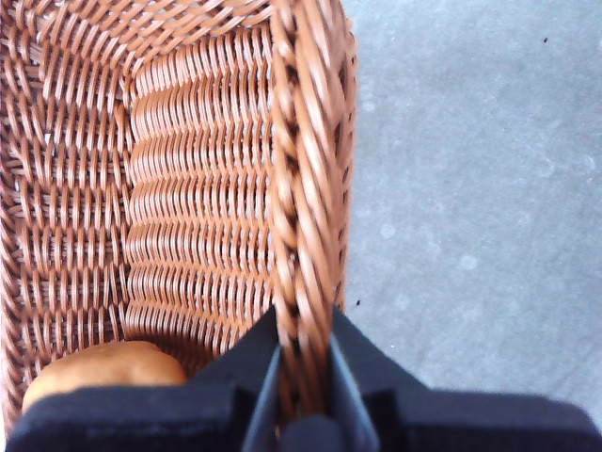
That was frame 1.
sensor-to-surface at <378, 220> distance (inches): 13
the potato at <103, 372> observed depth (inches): 6
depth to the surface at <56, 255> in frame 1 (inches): 8
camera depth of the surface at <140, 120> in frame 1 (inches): 9
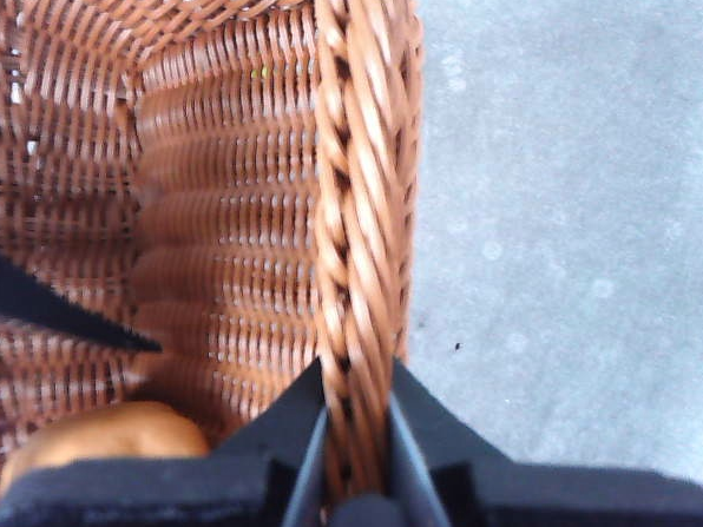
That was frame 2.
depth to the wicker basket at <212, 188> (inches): 8
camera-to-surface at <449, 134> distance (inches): 13
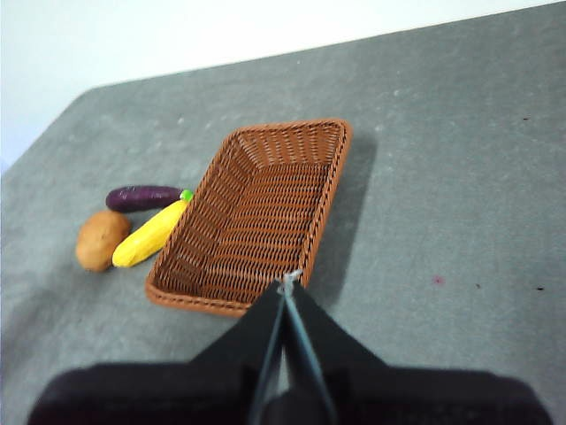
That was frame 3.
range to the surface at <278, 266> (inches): 18
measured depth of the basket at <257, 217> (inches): 21
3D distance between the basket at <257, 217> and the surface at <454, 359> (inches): 11
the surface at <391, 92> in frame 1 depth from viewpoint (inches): 14
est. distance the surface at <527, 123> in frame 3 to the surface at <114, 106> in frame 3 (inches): 32
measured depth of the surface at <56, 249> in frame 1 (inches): 8
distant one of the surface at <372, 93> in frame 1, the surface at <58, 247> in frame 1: surface at <372, 93> in frame 1
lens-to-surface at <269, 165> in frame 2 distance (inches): 7
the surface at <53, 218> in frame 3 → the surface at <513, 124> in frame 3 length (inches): 29
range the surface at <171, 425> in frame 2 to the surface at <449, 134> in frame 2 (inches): 9
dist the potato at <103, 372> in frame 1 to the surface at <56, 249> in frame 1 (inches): 3
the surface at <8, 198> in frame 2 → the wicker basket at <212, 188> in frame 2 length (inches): 3
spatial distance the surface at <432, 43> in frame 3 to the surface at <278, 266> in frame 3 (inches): 19
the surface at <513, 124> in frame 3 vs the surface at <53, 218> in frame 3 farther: surface at <53, 218> in frame 3
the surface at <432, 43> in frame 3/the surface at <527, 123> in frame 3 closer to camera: surface at <527, 123> in frame 3
